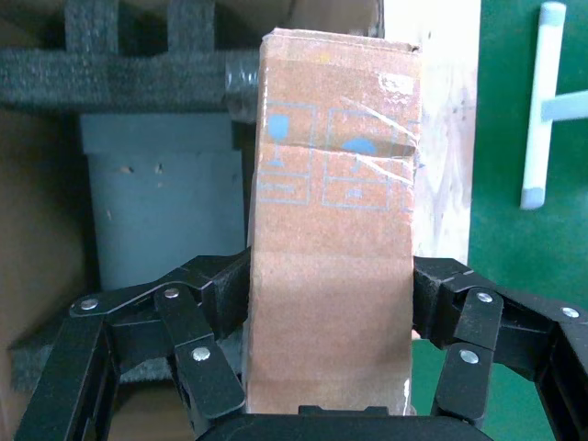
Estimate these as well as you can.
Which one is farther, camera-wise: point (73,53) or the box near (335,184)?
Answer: Point (73,53).
